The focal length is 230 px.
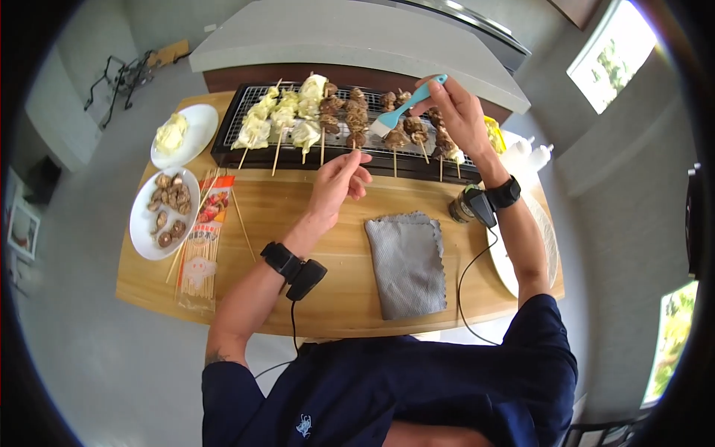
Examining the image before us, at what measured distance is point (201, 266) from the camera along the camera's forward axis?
1.114ft

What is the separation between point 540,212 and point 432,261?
1.395 ft

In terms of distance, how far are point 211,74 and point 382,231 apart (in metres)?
0.721

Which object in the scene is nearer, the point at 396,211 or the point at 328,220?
the point at 328,220

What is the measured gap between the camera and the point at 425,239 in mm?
439

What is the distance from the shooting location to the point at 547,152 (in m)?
0.417

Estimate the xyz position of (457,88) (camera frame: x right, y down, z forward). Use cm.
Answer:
(14.1, -18.4, 25.0)

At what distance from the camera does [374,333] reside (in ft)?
1.217

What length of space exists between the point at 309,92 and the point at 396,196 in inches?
11.13

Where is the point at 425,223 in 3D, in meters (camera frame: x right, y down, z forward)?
(0.145, 0.001, 0.453)

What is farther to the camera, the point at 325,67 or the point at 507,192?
the point at 325,67

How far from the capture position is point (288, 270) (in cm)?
32.7

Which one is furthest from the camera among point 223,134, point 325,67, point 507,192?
point 325,67

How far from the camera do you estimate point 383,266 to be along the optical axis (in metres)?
0.403

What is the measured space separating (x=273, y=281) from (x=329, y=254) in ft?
0.403

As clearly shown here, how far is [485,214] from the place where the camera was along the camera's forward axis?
1.050ft

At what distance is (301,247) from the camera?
33.5 centimetres

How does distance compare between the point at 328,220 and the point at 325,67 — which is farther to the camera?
the point at 325,67

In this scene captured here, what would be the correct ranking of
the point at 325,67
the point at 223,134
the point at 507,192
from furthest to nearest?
the point at 325,67, the point at 223,134, the point at 507,192

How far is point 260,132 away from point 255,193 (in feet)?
0.395

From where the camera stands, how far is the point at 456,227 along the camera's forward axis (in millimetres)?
461

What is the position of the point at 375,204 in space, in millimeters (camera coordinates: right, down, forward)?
(41, -36, 452)

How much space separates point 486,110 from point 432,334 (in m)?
0.796
